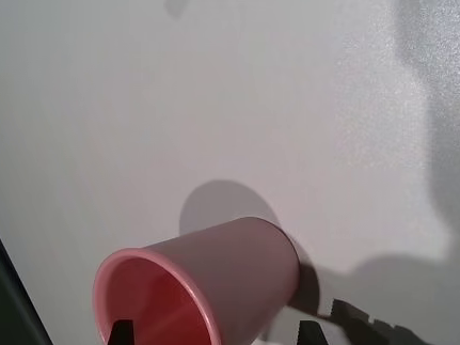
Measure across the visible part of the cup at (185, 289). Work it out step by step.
Real size ≈ 5.8 cm
Endpoints: (135, 248), (250, 343)
Size in pixels = √((250 - 135)² + (343 - 248)²) = 149 px
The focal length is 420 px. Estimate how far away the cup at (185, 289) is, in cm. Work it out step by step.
Depth = focal length × real size / size in pixels = 420 × 5.8 / 149 = 16.3 cm
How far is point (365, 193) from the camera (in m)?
0.179
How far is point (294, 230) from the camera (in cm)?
20.5
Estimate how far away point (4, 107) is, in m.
0.346
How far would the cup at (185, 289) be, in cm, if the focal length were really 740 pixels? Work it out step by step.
Depth = focal length × real size / size in pixels = 740 × 5.8 / 149 = 28.8 cm
